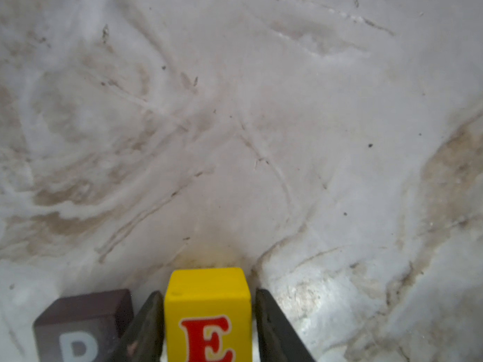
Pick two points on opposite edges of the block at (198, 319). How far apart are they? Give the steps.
True size: about 2.8 cm
Edges: (165, 320), (251, 319)
Size in pixels = sqrt((251 - 165)^2 + (320 - 319)^2) = 86 px
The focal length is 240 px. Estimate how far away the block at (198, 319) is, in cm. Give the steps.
Distance = focal length * true size / size in pixels = 240 * 2.8 / 86 = 7.8 cm
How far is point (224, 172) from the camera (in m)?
0.094
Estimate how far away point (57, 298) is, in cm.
9.6
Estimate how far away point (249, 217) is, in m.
0.095
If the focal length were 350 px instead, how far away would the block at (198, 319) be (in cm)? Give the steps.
Distance = focal length * true size / size in pixels = 350 * 2.8 / 86 = 11.4 cm
